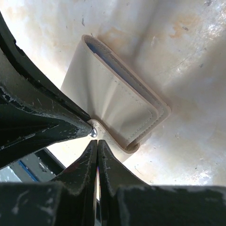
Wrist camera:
How far ahead along the tool axis is the holder seen at [111, 99] from the TCP? Answer: 0.7 in
how far sideways is the holder seen at [111, 99] from the tool tip Answer: right: 0.4 in
